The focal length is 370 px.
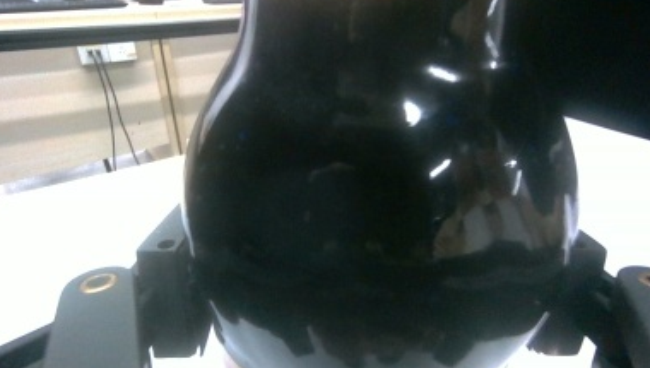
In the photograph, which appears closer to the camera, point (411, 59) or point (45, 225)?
point (411, 59)

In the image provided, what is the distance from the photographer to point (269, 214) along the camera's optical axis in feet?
0.195

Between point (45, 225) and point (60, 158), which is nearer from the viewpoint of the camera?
point (45, 225)

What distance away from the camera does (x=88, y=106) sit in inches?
48.48

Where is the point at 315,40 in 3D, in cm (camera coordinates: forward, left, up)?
(5.4, 0.1, 2.1)

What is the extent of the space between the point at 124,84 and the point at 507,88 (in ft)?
4.801

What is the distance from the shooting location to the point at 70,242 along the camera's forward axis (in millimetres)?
309

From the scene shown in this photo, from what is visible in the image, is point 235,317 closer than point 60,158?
Yes

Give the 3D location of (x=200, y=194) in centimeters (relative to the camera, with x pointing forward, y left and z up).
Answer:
(6.5, 2.2, -0.2)

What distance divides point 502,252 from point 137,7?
154.3cm

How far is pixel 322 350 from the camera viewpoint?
65 mm

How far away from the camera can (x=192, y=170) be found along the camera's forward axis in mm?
67

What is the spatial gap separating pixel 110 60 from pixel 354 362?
141.7 centimetres

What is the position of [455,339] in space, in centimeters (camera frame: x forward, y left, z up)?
(6.3, -2.2, -2.6)

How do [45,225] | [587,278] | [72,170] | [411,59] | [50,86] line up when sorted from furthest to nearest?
[72,170]
[50,86]
[45,225]
[587,278]
[411,59]

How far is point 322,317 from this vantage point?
0.204ft

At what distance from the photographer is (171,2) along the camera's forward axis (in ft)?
4.782

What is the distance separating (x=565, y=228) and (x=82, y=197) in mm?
419

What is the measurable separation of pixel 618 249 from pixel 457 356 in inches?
13.43

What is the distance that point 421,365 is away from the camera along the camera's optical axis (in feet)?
0.216

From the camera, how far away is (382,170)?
5.5cm

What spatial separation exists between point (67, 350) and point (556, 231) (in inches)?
3.07

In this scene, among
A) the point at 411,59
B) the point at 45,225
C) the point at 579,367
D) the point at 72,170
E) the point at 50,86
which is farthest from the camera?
the point at 72,170
